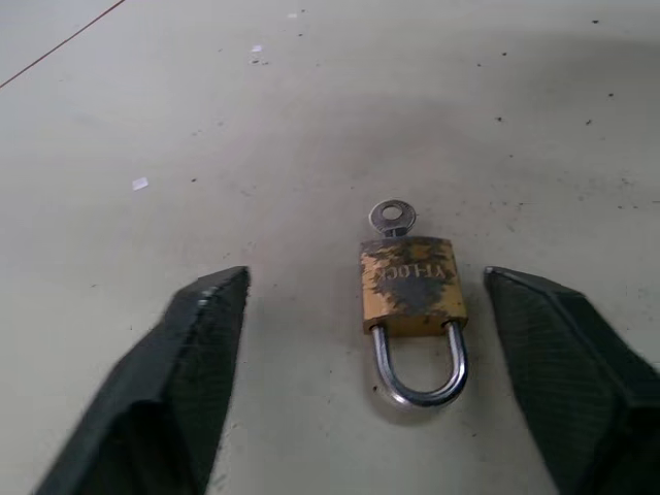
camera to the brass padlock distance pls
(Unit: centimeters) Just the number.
9.4
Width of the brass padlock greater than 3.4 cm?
No
